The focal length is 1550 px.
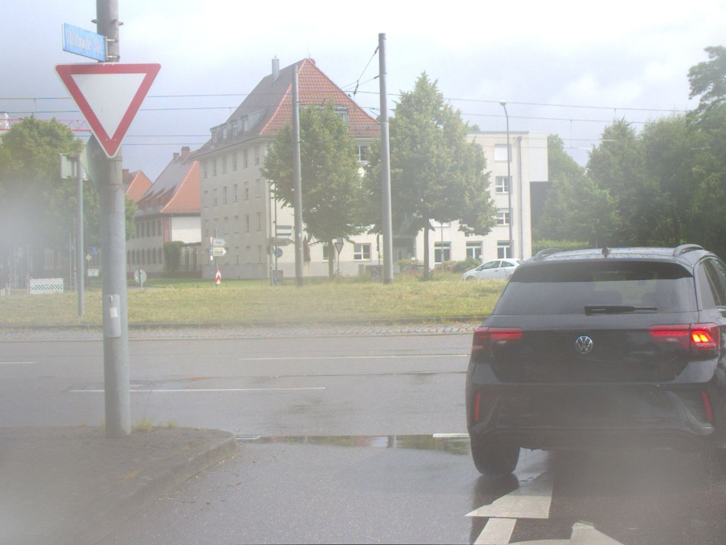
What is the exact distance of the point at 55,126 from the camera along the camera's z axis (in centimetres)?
1201

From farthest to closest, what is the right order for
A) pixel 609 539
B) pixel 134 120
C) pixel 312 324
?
pixel 312 324 > pixel 134 120 > pixel 609 539

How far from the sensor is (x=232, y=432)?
12.8 metres

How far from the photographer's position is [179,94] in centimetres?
1213

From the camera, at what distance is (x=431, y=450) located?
9.84m

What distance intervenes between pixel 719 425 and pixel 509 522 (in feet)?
4.90

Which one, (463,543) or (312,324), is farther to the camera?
(312,324)

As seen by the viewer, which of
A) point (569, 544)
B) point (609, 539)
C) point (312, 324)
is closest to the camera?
point (569, 544)

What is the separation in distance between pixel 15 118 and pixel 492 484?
4.69 meters

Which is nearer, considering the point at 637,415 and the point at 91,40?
the point at 637,415

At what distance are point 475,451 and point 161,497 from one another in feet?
6.51

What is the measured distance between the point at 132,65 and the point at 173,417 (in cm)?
277

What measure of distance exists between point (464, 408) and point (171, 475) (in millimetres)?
1939

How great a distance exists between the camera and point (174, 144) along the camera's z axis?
39.8 ft

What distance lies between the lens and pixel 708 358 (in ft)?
30.9

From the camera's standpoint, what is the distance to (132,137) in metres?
12.1

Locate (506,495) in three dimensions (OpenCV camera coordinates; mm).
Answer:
(885, 1364, 9603)

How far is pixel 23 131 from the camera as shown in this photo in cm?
1198

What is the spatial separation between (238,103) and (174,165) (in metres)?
0.69

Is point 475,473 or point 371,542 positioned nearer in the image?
point 371,542

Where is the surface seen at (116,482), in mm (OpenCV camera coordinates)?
(-1555, 1313, 9810)

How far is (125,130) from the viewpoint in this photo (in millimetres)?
12033

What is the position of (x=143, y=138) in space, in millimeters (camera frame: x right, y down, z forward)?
(-1722, -1044, 12189)
